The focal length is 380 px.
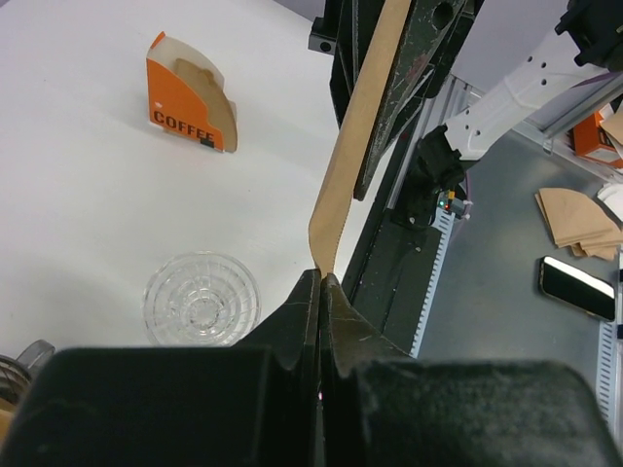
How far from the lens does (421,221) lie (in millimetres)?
685

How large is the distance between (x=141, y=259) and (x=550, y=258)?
73.1 centimetres

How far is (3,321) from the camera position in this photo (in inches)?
18.82

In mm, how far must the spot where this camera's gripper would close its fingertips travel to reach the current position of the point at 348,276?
480

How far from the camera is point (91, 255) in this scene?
1.745 ft

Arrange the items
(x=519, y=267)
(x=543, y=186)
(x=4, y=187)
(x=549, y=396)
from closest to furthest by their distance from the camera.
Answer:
(x=549, y=396) → (x=4, y=187) → (x=519, y=267) → (x=543, y=186)

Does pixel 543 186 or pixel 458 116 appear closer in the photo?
pixel 458 116

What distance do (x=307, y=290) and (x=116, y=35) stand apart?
74.6 cm

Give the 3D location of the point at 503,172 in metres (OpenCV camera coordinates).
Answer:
(0.392, -0.129, 0.792)

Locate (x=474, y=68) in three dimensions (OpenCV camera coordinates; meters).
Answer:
(0.343, -0.359, 0.818)

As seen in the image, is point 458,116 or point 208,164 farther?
point 208,164

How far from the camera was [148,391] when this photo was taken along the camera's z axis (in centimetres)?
3.2

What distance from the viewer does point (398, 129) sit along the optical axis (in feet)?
0.66

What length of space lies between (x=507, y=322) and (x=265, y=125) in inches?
21.87

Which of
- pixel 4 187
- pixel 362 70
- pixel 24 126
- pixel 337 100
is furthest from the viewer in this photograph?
pixel 24 126

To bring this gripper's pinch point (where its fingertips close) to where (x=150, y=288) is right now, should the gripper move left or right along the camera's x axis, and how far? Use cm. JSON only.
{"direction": "left", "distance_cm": 15.3}

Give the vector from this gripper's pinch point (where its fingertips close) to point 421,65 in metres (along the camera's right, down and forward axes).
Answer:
(0.043, -0.089, 0.008)

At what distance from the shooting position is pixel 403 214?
68.3cm

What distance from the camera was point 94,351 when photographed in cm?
3.5

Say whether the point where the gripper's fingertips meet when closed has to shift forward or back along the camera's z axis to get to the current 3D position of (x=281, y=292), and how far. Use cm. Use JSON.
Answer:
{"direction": "forward", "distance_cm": 43.6}

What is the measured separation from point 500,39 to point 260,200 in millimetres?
575

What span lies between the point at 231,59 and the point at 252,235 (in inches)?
13.88

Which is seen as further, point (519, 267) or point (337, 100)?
point (519, 267)

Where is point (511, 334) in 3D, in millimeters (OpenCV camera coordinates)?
(342, 175, 661)

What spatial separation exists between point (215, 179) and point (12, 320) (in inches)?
13.04

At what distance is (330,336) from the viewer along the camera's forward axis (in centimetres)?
8.5

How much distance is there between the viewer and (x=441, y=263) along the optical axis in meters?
0.67
